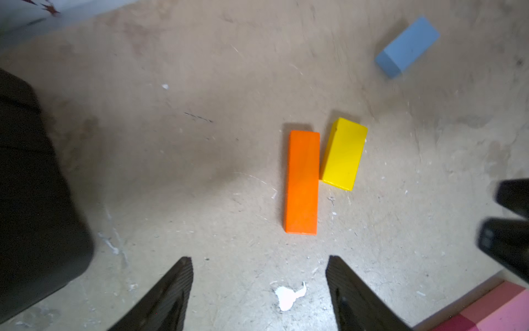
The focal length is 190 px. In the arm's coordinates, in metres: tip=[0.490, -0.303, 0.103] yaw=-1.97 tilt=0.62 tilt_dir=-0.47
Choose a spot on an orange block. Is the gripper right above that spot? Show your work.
Orange block: at (304, 144)
Where the gripper would land: (258, 232)
Error right in the image: about 0.043 m
Error up in the image: about 0.078 m
Image right, in the arm's axes = (cos(yaw), sin(yaw)) = (cos(-1.97), sin(-1.97)) = (-0.389, -0.921)
Image up, in the arm's axes = (-sin(yaw), cos(yaw)) = (0.921, -0.389)
Move = error right * image right + error up * image up = 0.043 * (-0.389, -0.921) + 0.078 * (0.921, -0.389) = (0.055, -0.070) m
Target = tip + move = (0.490, -0.303) + (0.055, -0.070) = (0.545, -0.373) m
Length of the move = sqrt(0.055^2 + (-0.070)^2) = 0.089 m
Lined up (within 0.02 m)? 0.089 >= 0.02, so no
